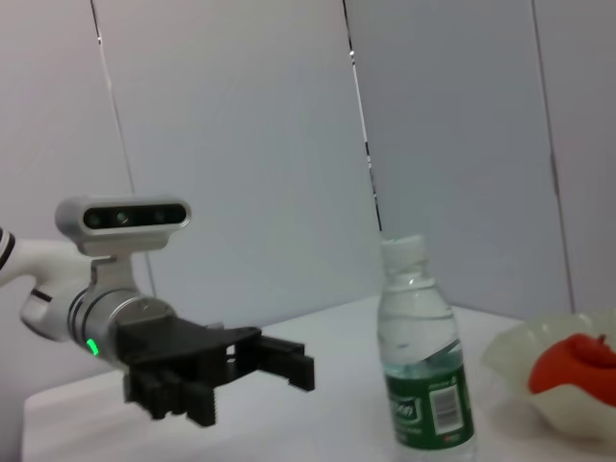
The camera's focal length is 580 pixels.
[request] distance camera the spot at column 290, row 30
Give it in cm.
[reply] 96.3cm
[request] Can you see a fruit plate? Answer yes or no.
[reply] yes
